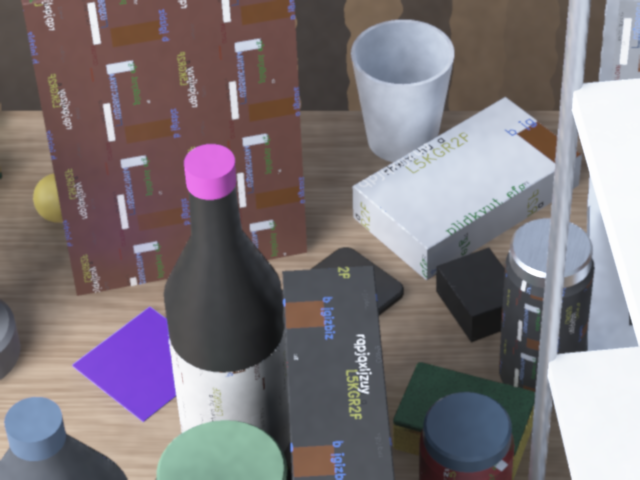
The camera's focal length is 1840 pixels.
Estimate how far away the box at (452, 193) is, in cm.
153.2
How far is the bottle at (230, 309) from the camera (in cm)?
117.4
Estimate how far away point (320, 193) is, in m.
1.504
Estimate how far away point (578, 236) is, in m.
1.269
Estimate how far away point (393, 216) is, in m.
1.432
